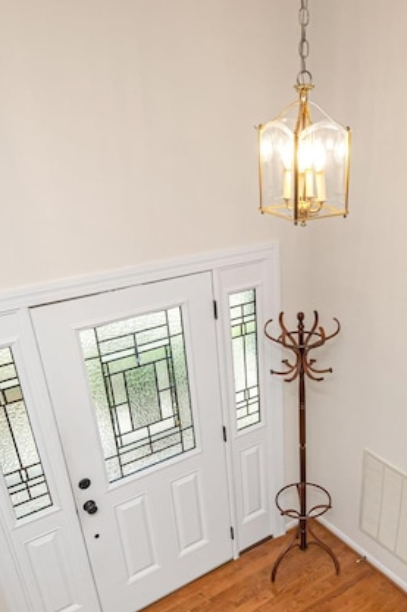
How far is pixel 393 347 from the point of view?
309 cm

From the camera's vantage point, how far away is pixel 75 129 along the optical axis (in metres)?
2.79

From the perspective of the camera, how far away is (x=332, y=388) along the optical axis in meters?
3.65

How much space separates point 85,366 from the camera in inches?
119

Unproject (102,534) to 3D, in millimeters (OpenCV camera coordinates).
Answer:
(-554, 1298, 3225)

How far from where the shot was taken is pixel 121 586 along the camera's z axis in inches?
132

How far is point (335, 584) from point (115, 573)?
1384 millimetres

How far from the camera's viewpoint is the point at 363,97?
9.98 feet

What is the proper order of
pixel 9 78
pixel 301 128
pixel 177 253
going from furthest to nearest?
pixel 177 253 → pixel 9 78 → pixel 301 128

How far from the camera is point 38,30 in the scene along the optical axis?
264 centimetres

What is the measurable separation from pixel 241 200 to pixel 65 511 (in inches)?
75.2

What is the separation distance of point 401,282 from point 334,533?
199 cm

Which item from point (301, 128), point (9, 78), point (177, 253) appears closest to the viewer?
point (301, 128)

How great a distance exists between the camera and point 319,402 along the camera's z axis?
3.79 m

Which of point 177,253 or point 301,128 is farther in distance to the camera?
point 177,253

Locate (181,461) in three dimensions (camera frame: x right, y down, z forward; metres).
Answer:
(-0.12, 0.94, 3.42)

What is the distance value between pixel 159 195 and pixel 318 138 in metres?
1.37

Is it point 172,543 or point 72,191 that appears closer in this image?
point 72,191

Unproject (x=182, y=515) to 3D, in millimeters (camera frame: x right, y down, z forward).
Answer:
(-119, 1316, 3507)

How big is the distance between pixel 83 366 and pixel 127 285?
0.46 metres

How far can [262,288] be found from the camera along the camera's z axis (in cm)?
350

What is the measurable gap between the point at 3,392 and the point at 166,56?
1.72 m

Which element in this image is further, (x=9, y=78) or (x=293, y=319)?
(x=293, y=319)
